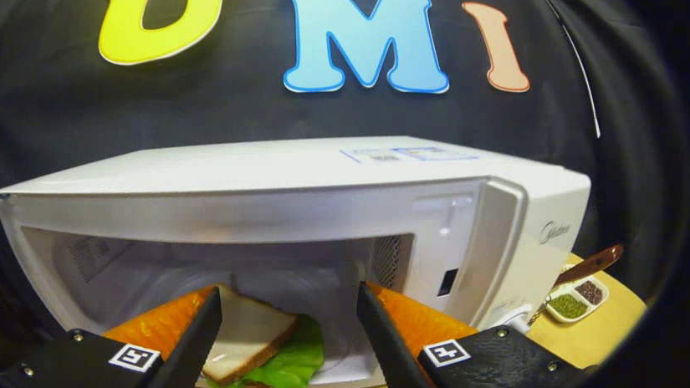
The real-world distance between the surface at (105, 95) and the surface at (349, 23) is approximately 21 in.
Of the surface at (342, 190) and the surface at (105, 95), the one farther from the camera is the surface at (105, 95).
Taking depth into account, the surface at (179, 319) and the surface at (342, 190) are 4 in apart.
A straight line from the surface at (343, 58) to the surface at (308, 30) would be 4 in long.
